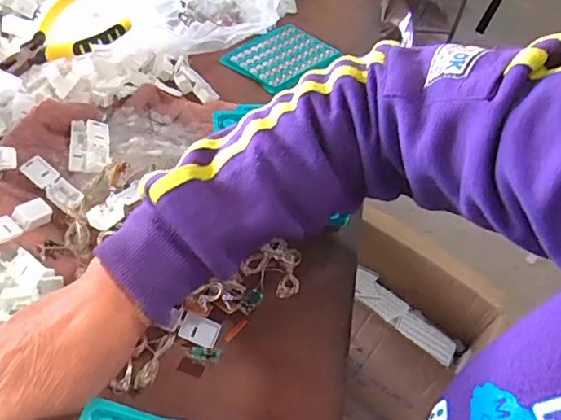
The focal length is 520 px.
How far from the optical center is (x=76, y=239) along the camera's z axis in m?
0.39

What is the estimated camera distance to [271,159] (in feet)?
1.03

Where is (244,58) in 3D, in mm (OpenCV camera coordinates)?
(-44, -183, 611)

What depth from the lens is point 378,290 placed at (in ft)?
4.17

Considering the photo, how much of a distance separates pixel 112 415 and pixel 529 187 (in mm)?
256

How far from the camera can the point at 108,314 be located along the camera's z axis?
0.29 m

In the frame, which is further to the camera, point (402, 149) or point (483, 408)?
point (402, 149)

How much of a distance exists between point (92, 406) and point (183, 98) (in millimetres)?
336

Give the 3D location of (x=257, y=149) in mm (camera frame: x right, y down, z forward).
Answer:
(-15, -38, 317)

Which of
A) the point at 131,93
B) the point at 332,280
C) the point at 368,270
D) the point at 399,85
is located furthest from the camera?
the point at 368,270

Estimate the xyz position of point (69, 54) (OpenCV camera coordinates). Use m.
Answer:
(-0.204, -0.151, 0.475)

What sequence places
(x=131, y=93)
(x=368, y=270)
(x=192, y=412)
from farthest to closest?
(x=368, y=270) > (x=131, y=93) > (x=192, y=412)

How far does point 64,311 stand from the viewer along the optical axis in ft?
0.96

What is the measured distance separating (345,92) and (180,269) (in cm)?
14.8

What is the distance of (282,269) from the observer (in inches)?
16.62

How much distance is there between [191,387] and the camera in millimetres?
352

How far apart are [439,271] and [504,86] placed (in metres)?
0.97

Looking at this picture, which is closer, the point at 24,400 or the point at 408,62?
the point at 24,400

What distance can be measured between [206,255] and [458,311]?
101.8 cm

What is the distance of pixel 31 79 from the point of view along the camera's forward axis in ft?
1.53

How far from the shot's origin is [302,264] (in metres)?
0.43

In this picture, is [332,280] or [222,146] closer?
[222,146]

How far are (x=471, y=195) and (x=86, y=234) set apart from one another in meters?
0.28
